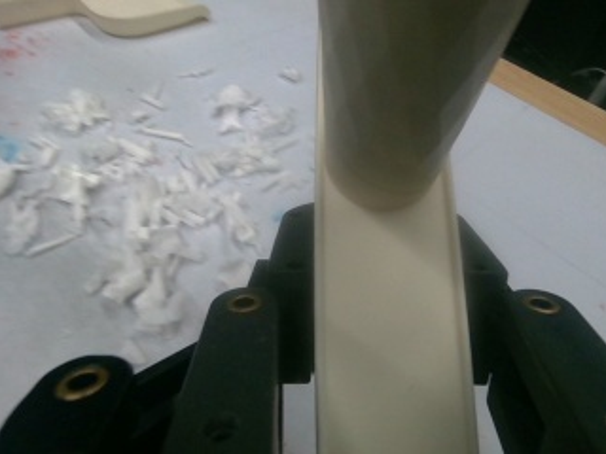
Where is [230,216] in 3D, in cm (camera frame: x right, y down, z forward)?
(-4.5, -0.7, 26.5)

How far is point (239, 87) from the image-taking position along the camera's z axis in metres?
0.357

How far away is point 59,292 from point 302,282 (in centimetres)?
19.6

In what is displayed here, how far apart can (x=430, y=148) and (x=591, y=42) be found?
170.6 centimetres

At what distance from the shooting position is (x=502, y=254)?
258mm

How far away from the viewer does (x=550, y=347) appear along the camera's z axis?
0.058 metres

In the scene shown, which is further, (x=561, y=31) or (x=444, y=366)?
(x=561, y=31)

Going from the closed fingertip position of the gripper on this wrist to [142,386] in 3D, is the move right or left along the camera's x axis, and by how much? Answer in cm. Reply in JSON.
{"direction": "left", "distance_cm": 4.2}

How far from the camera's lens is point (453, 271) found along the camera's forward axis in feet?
0.256

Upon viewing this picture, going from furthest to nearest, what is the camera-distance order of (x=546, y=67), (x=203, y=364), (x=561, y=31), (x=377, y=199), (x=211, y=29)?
1. (x=546, y=67)
2. (x=561, y=31)
3. (x=211, y=29)
4. (x=377, y=199)
5. (x=203, y=364)

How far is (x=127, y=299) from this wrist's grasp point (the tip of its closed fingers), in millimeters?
163

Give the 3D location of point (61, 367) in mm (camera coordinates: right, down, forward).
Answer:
(-36, 21, 64)

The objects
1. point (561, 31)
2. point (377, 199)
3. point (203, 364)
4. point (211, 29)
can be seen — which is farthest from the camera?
point (561, 31)

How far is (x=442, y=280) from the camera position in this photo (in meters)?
0.077

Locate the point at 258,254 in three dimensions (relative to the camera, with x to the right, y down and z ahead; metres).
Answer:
(-0.026, 0.016, 0.249)

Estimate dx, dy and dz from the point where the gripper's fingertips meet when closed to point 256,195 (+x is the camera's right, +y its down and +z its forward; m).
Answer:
(-0.048, -0.027, 0.168)

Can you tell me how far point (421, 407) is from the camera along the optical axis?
0.067 meters

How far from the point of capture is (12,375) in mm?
200

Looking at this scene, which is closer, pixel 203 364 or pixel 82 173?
pixel 203 364

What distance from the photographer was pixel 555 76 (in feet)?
4.853

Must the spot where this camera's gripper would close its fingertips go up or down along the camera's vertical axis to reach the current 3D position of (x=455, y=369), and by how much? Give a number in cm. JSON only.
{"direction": "down", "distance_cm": 1.8}

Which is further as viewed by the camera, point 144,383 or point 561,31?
point 561,31

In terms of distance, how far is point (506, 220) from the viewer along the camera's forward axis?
27.7 cm

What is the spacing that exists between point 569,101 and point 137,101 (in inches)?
16.24

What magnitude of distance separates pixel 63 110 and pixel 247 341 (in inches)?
12.90

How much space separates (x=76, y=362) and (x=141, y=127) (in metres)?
0.283
